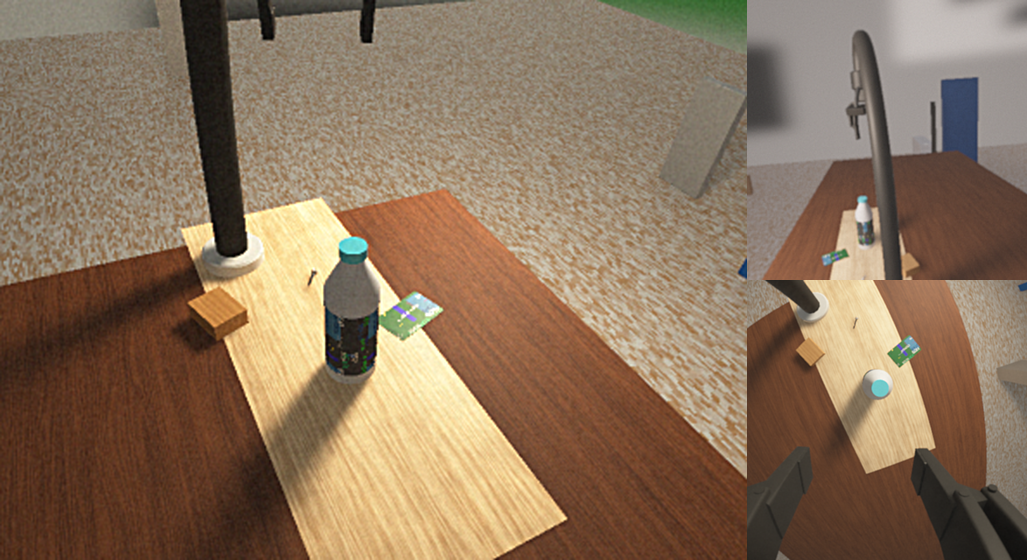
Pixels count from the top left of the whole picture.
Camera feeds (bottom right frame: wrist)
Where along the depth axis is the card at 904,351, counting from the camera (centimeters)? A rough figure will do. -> 46 cm
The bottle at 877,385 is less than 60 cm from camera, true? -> Yes
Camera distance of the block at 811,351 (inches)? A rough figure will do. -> 16 in
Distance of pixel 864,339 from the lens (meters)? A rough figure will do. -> 0.44 m
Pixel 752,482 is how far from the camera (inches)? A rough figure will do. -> 20 in
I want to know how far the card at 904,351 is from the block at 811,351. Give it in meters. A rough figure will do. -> 0.25 m
